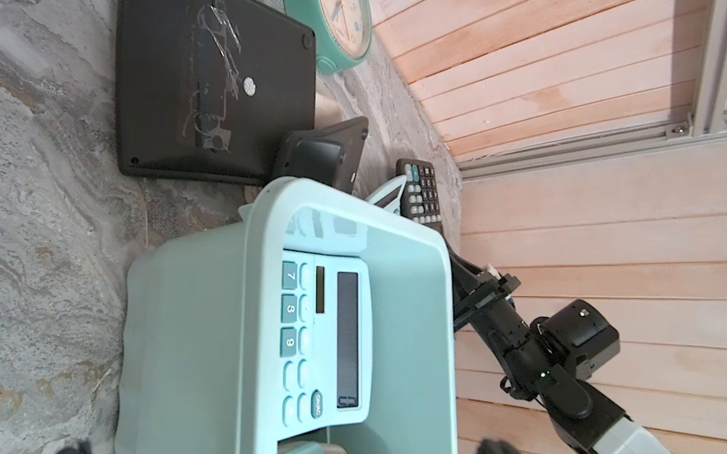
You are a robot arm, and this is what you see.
(1) What's the range from the camera to the point at 401,199 (mm)?
Solution: ~573 millimeters
(2) Is the point at 304,50 less than 500 millimeters out from the lens? True or false?
Solution: true
(3) Need depth of the point at 188,53 from the camera. Give it in mm.
Solution: ~243 millimeters
(4) What's the z-distance of the point at 127,285 from the camera (mm)?
Solution: ~232 millimeters
